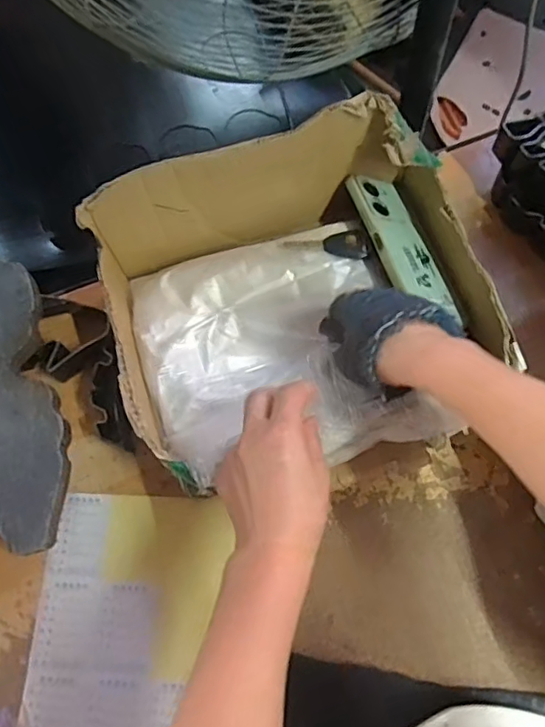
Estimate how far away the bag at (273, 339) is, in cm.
48.3
